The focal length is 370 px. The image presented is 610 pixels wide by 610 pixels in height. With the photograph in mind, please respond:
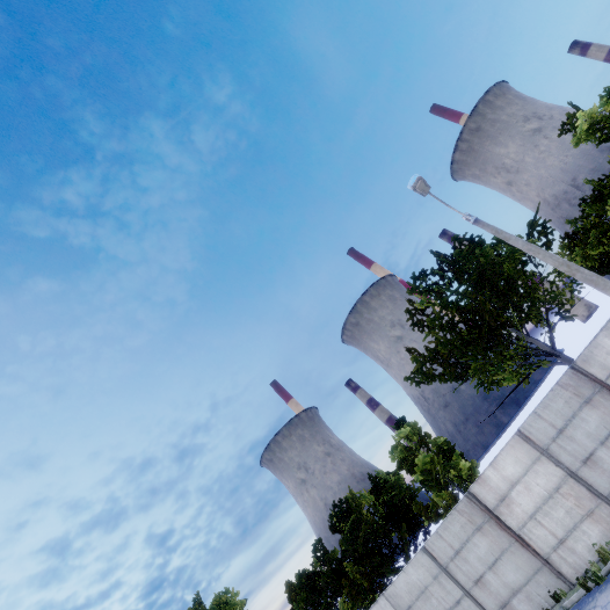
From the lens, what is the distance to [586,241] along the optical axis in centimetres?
1550

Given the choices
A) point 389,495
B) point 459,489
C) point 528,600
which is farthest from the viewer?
point 389,495

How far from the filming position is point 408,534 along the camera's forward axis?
69.8 feet

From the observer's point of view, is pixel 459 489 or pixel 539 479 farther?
pixel 459 489

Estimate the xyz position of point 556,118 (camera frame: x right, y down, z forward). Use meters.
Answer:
(53.35, -39.42, 74.58)

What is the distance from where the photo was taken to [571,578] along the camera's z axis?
466 inches

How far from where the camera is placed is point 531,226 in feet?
49.4

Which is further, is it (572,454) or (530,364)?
(530,364)

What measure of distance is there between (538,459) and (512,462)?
0.83 meters

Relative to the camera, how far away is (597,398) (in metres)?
11.4

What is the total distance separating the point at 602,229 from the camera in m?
14.4

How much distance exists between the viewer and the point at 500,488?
13.0 metres

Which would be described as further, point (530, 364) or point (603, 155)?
point (603, 155)

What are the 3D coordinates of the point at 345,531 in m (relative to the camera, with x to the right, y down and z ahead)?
(2.22, 11.82, 20.06)

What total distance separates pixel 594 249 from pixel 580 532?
10436 millimetres

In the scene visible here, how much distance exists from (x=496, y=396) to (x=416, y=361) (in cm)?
6799

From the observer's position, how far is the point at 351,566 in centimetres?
2090

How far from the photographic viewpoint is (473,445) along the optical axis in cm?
7668

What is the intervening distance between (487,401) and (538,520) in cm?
7153

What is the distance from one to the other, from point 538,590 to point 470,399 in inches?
2864

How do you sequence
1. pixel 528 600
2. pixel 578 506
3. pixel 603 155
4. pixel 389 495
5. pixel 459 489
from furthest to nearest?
pixel 603 155 → pixel 389 495 → pixel 459 489 → pixel 528 600 → pixel 578 506

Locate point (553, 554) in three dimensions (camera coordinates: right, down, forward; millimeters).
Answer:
(8060, 7987, 12098)

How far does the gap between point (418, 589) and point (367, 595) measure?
7.15 m
